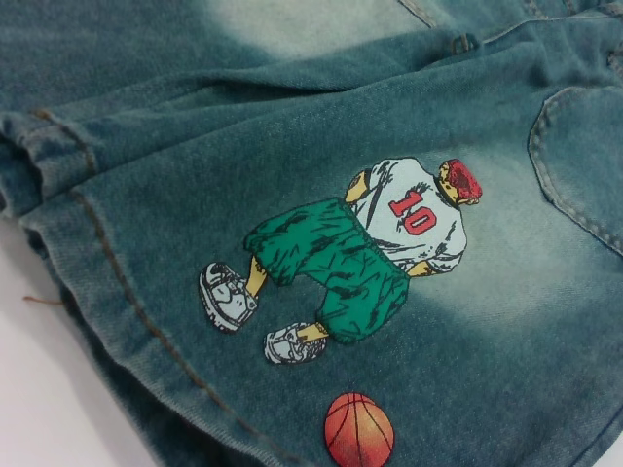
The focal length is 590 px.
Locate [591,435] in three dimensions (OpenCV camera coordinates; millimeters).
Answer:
(118, 82, 247)

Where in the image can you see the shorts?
(195,146)

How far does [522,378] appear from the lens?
0.25 m

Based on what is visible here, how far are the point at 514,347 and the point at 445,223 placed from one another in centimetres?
6.2

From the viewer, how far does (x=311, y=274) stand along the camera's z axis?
222 mm

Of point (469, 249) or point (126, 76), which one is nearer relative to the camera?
point (126, 76)

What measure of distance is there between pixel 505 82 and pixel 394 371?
0.623ft

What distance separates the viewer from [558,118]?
13.80 inches

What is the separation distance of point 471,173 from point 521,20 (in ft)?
0.54

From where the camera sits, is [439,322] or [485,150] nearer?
[439,322]

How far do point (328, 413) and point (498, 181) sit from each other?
16.5 centimetres

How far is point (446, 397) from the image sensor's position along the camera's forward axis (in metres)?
0.23

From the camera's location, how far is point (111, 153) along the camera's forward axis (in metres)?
0.19

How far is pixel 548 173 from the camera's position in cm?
33.0

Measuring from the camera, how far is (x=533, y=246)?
29.5cm

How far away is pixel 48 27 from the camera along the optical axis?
226 mm

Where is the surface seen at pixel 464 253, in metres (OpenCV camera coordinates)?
(0.072, 0.008, 0.270)

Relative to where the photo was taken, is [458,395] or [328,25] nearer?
[458,395]
